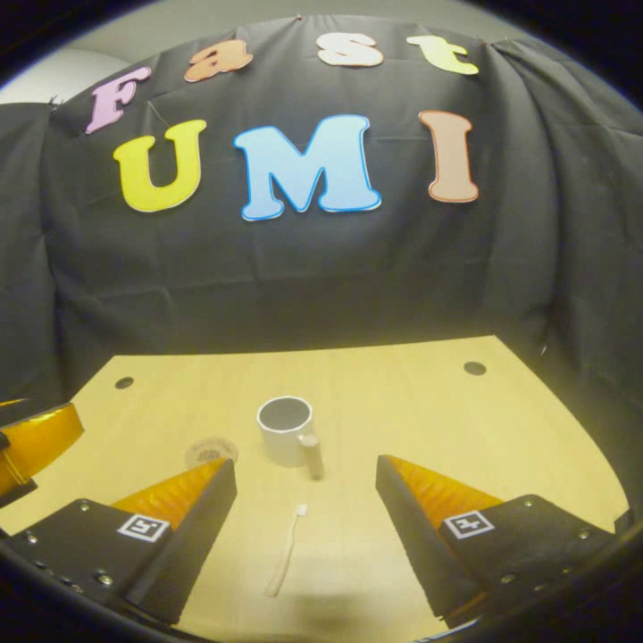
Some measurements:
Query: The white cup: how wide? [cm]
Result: approx. 6.5 cm
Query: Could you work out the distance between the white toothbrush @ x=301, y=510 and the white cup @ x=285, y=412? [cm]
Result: approx. 16.1 cm
